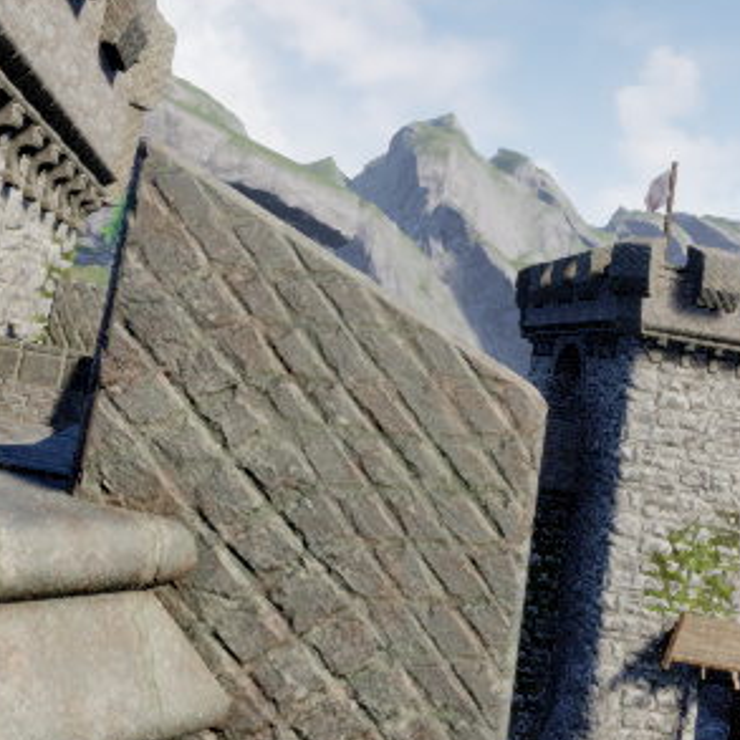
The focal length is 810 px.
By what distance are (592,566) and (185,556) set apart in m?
30.4

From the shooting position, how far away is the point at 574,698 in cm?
3057

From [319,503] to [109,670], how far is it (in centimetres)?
65

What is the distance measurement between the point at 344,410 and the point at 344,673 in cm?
66

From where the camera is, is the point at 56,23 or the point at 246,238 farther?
the point at 56,23

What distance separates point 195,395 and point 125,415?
20cm

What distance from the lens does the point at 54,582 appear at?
6.02ft

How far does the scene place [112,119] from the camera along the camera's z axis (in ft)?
45.6

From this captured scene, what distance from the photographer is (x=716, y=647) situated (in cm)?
3025

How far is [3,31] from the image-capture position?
7680 mm

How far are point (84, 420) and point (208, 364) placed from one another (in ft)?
1.21

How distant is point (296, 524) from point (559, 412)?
35.2 metres

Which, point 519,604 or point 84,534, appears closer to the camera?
point 84,534

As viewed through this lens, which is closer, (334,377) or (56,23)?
(334,377)

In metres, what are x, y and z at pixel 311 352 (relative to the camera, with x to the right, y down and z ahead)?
(-0.17, -0.06, 2.20)

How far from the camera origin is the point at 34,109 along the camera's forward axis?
9.61 m

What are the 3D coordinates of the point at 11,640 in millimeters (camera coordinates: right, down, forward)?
(-796, 585, 1788)

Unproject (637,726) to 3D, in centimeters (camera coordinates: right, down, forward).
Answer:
(847, 1139, 3042)

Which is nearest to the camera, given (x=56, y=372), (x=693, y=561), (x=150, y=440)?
(x=150, y=440)

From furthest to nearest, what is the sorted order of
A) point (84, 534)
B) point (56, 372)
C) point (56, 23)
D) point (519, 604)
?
point (56, 372) > point (56, 23) > point (519, 604) > point (84, 534)

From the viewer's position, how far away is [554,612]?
108ft

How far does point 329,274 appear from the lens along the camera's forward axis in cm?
221

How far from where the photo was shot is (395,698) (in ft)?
7.41
